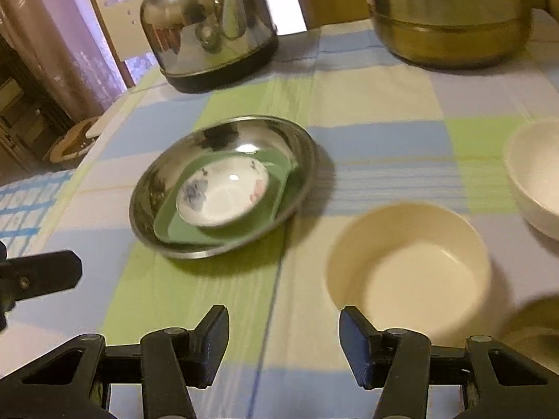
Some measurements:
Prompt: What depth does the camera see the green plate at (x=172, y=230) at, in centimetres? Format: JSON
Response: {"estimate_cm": 40.2}

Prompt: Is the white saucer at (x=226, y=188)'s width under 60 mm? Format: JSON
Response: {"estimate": false}

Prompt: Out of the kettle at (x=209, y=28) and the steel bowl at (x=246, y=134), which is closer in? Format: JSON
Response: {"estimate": "steel bowl"}

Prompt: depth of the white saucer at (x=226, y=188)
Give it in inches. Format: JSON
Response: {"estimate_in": 16.5}

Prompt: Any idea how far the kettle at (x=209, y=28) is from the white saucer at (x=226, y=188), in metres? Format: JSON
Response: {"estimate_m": 0.290}

